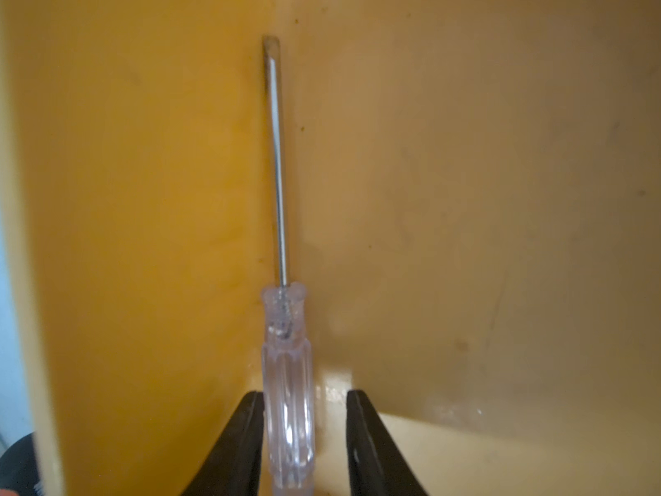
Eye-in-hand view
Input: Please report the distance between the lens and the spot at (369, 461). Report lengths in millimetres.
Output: About 68 millimetres from the camera.
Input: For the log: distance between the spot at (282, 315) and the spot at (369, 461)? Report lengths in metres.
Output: My estimate is 0.043 metres.
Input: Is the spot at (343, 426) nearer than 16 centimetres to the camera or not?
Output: yes
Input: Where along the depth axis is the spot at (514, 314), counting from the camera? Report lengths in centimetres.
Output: About 8.3 centimetres from the camera.
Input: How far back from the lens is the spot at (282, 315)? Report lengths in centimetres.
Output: The spot at (282, 315) sits about 8.9 centimetres away.
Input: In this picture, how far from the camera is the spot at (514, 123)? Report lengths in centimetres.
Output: Its depth is about 7.6 centimetres.
